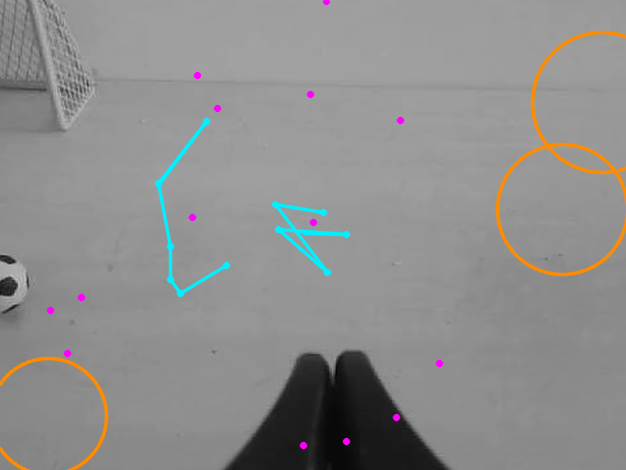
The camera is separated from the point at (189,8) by 62.0 cm.
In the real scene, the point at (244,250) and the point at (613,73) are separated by 44.3 cm, point to point.
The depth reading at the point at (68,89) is 57.4 cm.
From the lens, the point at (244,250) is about 44.0 cm away.
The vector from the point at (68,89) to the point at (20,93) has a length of 9.9 cm.
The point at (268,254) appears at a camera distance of 43.7 cm.
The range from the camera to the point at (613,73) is 64.4 cm.
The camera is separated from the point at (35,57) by 62.5 cm.
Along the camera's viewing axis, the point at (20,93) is 64.2 cm out.
